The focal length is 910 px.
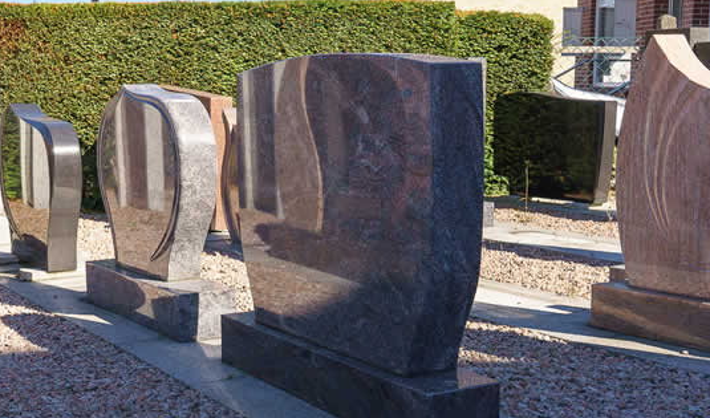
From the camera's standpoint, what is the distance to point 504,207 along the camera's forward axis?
12839mm

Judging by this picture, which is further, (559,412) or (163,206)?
(163,206)

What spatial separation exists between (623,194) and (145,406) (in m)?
3.42

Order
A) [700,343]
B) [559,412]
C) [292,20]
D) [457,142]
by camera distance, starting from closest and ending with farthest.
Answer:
[457,142]
[559,412]
[700,343]
[292,20]

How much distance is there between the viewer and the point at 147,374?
15.9 ft

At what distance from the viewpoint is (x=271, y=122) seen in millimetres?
4713

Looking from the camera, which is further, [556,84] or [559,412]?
[556,84]

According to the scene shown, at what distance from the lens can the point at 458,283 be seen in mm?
3898

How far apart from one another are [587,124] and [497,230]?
8.75 ft

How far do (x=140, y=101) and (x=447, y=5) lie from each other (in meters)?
7.53

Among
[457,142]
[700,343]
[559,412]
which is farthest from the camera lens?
[700,343]

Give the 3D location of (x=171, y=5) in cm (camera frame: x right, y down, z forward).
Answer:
(-246, -272, 1191)

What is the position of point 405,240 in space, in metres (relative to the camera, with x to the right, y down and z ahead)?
(0.20, 0.13, 3.92)

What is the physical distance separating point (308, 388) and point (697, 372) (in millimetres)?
2185

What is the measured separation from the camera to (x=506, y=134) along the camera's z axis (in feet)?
44.7

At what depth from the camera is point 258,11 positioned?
12.3 metres

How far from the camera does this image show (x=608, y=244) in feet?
32.2

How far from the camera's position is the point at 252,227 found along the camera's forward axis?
4.92 m

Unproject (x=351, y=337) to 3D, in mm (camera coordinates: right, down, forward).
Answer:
(-30, 593, 4253)

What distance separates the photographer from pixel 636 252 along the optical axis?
19.8ft

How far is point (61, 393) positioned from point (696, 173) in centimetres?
378

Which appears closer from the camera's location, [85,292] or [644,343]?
[644,343]

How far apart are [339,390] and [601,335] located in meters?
2.41
